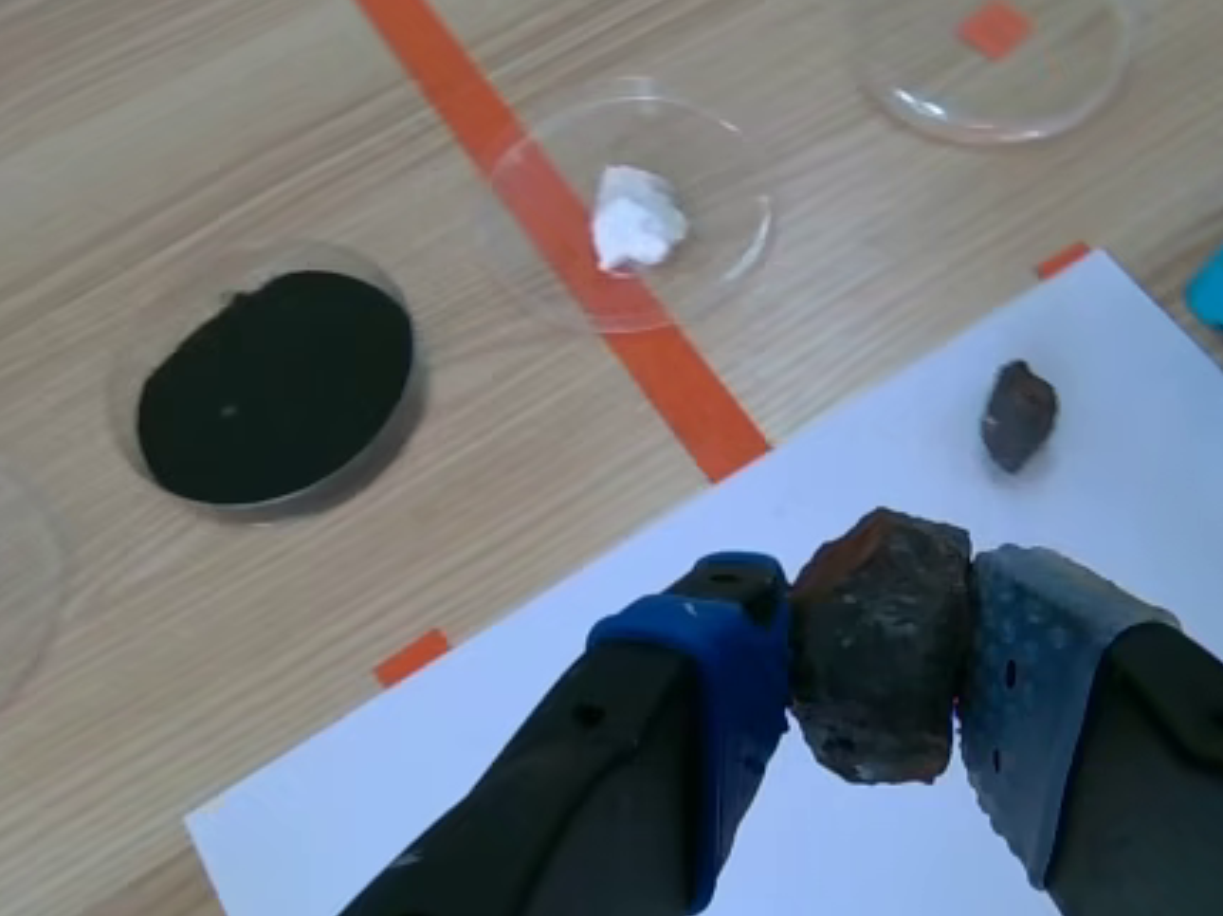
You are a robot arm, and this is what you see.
<question>Quick check: width of the mineral (centimetres)? Reply in plain English.</question>
<answer>In reality, the mineral is 2.2cm wide.</answer>
<question>Hey, which is nearer the camera, the iron filings or the mineral? Reply in plain English.</question>
<answer>In the comparison between the iron filings and the mineral, the closer to the camera is the mineral.</answer>
<question>How far from the iron filings at pixel (271,393) is the mineral at pixel (885,627) (centimetres)? Reply in plain English.</question>
<answer>Straight-line distance, the mineral to the iron filings: 25.4cm.</answer>
<question>How long do you think the mineral is (centimetres)? Reply in plain English.</question>
<answer>In the real world, the longest dimension of the mineral is about 3.5cm.</answer>
